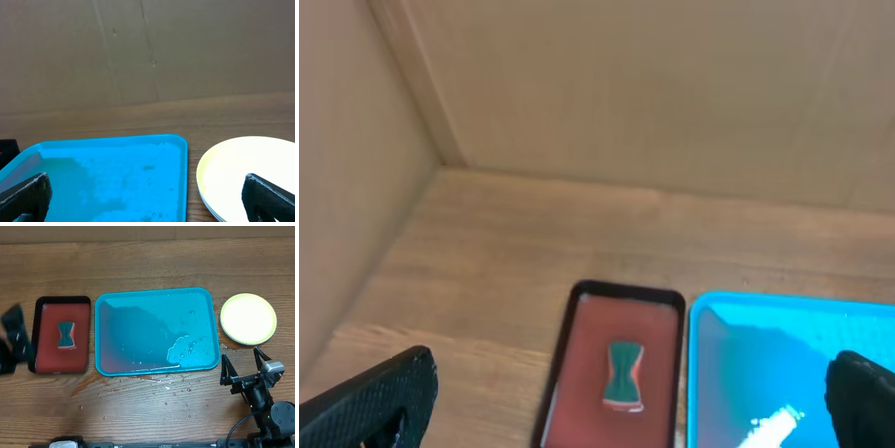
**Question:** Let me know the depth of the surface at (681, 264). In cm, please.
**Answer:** 72.7 cm

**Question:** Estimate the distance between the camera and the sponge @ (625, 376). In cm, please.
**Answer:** 58.0 cm

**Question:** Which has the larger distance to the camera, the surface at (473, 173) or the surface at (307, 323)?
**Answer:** the surface at (473, 173)

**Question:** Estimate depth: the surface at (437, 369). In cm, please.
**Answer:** 64.5 cm

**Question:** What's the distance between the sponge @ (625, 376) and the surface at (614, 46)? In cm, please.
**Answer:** 51.0 cm

